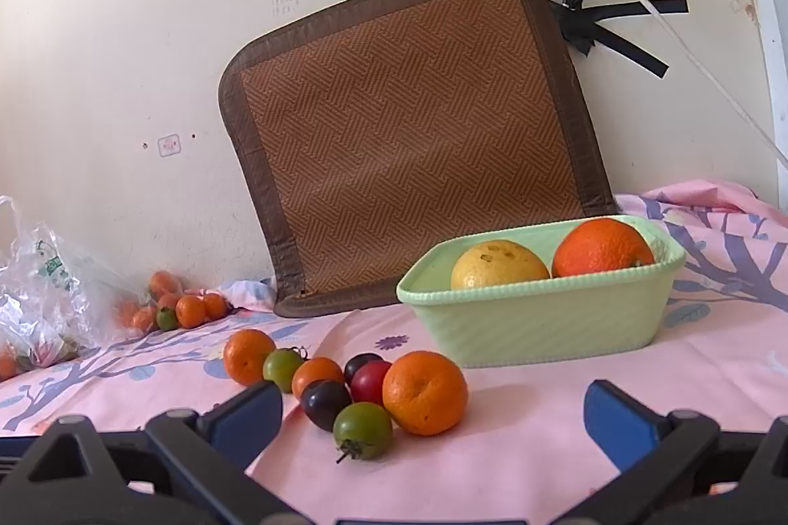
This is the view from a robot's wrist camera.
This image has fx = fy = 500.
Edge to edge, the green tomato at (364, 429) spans 2.8 cm.
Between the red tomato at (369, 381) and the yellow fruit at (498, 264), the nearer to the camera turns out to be the red tomato.
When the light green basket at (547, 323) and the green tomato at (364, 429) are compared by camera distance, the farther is the light green basket.
